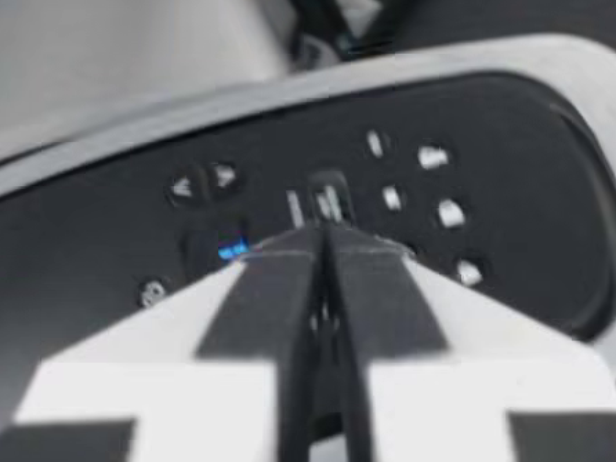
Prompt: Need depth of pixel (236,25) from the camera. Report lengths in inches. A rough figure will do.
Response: 11

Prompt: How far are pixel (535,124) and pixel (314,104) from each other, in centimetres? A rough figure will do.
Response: 6

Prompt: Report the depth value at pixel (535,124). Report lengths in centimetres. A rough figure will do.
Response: 22

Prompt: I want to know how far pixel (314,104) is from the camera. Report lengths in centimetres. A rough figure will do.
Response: 23

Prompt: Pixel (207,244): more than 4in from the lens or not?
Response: Yes

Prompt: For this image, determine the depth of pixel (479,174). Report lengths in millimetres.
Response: 221

